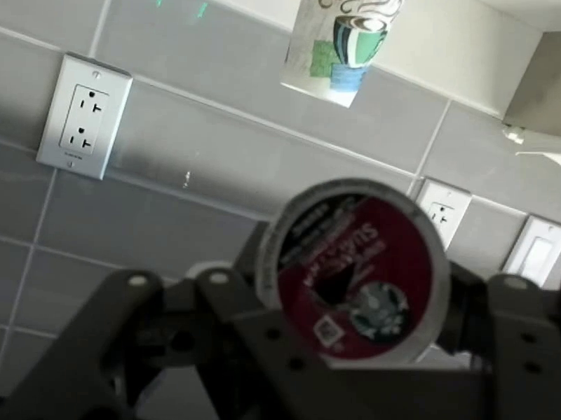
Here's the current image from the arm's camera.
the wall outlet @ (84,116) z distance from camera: 51 cm
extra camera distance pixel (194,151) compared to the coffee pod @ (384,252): 41 cm
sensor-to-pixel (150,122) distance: 53 cm
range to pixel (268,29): 54 cm
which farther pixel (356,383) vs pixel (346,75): Pixel (346,75)
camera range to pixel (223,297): 11 cm
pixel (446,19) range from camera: 59 cm
